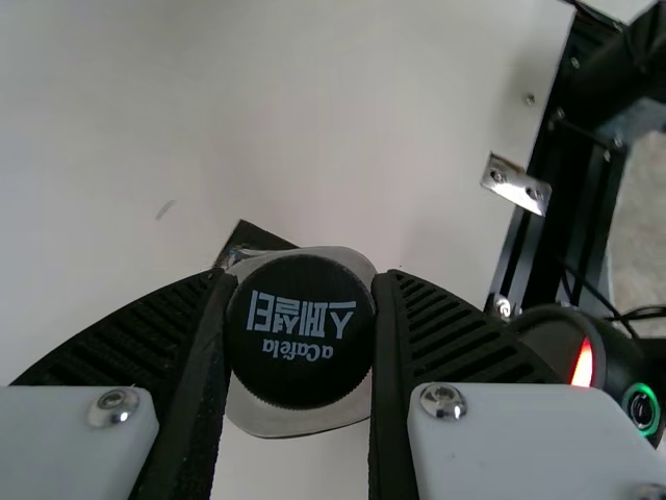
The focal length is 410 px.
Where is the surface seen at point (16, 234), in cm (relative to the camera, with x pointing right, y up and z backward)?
(-24.0, 0.7, -30.4)

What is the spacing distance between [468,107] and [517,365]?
14.44 inches

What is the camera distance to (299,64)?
0.377 m

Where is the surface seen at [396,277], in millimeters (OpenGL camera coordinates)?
(19, -10, -122)

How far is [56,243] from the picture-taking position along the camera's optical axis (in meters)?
0.308

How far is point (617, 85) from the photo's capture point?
368 millimetres

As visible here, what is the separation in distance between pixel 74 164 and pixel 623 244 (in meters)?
1.287

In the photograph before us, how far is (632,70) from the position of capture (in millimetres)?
350

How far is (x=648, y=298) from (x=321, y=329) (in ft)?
4.298

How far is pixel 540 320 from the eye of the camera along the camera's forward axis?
0.259 m

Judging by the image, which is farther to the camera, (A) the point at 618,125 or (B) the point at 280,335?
(A) the point at 618,125

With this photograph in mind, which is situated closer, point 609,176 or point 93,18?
point 93,18

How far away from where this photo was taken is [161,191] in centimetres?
33.0

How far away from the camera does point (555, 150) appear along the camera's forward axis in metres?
0.412

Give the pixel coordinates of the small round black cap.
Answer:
(300, 331)

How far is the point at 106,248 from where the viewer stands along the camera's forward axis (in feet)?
1.027

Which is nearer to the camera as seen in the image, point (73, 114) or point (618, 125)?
point (73, 114)

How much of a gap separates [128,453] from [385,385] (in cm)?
4.6
